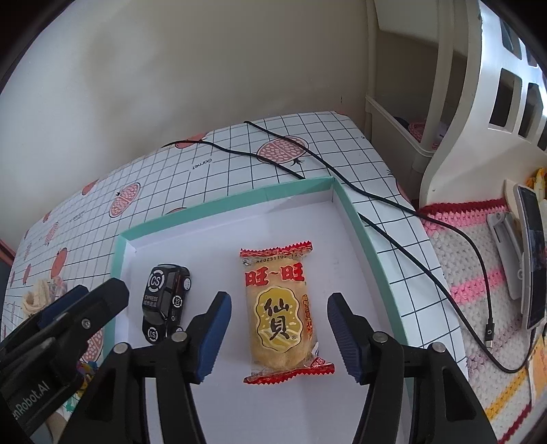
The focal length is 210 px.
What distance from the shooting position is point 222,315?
101 mm

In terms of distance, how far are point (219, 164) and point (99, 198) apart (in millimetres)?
268

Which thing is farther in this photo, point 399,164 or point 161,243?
point 399,164

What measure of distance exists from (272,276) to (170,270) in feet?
0.28

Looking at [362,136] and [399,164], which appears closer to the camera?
[362,136]

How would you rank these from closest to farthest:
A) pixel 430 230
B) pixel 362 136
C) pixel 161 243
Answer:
pixel 430 230, pixel 161 243, pixel 362 136

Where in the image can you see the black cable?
(376, 197)

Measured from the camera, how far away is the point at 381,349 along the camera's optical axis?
6.2 centimetres

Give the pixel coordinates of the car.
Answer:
(166, 301)

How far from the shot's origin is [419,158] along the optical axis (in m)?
0.23

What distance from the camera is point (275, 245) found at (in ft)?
0.60

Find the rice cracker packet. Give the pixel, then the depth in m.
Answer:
[282, 314], 0.124 m

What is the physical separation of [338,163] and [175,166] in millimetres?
237

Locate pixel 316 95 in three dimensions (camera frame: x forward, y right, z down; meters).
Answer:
(0.348, 0.080, -0.296)

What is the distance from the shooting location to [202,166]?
0.888ft

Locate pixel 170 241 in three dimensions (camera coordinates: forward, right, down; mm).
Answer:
(201, -112, 1)

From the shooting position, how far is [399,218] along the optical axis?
182mm

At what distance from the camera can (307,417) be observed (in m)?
0.11

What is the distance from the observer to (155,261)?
192 millimetres
